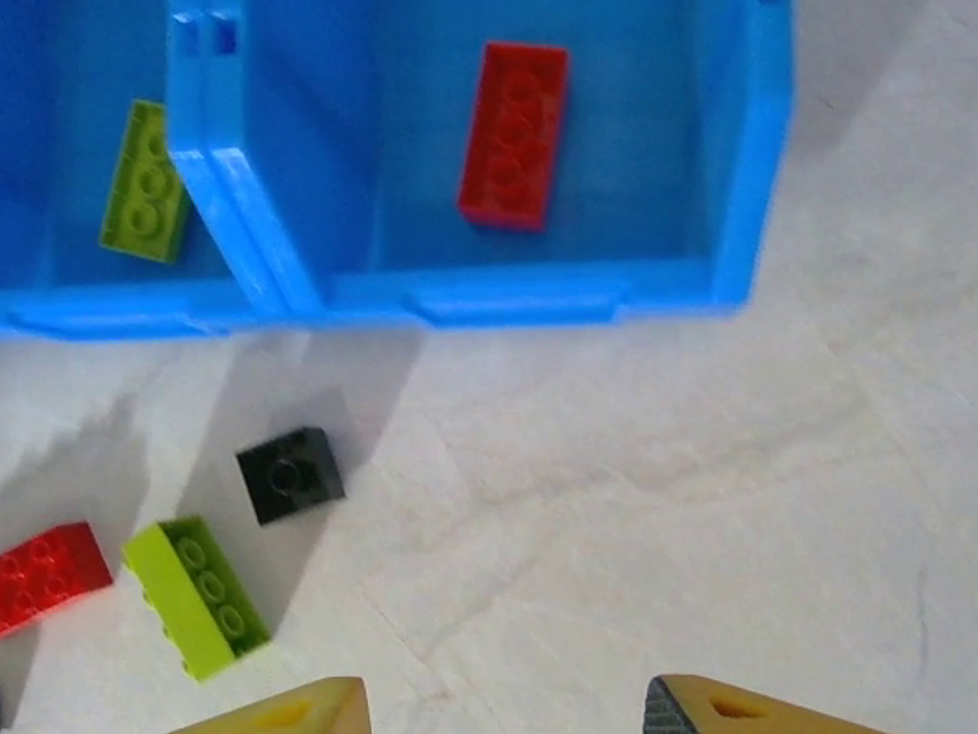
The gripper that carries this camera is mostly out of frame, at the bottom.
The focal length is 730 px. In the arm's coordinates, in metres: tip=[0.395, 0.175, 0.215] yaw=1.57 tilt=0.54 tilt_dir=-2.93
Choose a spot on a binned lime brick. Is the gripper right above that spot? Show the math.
Binned lime brick: at (145, 178)
Going straight down, the gripper lands at: (569, 563)
Gap right in the image ≈ -0.173 m
Gap up in the image ≈ 0.163 m
Image right, in the arm's axes = (cos(yaw), sin(yaw)) = (cos(1.57), sin(1.57)) = (0.001, 1.000)
Image up, in the arm's axes = (-sin(yaw), cos(yaw)) = (-1.000, 0.001)
Move = gap right × image right + gap up × image up = -0.173 × (0.001, 1.000) + 0.163 × (-1.000, 0.001) = (-0.163, -0.173) m
New position = tip + move = (0.395, 0.175) + (-0.163, -0.173) = (0.232, 0.002) m
Distance to move = √((-0.163)² + (-0.173)²) = 0.238 m
Lined up (within 0.02 m)? 0.238 ≥ 0.02, so no
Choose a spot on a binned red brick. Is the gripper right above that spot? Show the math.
Binned red brick: at (514, 135)
Going straight down, the gripper lands at: (569, 563)
Gap right in the image ≈ -0.015 m
Gap up in the image ≈ 0.162 m
Image right, in the arm's axes = (cos(yaw), sin(yaw)) = (cos(1.57), sin(1.57)) = (0.001, 1.000)
Image up, in the arm's axes = (-sin(yaw), cos(yaw)) = (-1.000, 0.001)
Move = gap right × image right + gap up × image up = -0.015 × (0.001, 1.000) + 0.162 × (-1.000, 0.001) = (-0.162, -0.015) m
New position = tip + move = (0.395, 0.175) + (-0.162, -0.015) = (0.233, 0.160) m
Distance to move = √((-0.162)² + (-0.015)²) = 0.163 m
Lined up (within 0.02 m)? 0.163 ≥ 0.02, so no
